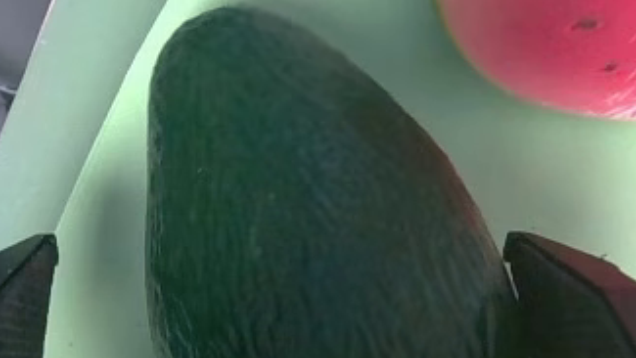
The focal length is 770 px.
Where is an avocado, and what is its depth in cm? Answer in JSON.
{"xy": [329, 355], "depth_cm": 10.4}
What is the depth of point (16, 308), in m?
0.109
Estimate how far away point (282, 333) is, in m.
0.107
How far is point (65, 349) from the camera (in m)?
0.151
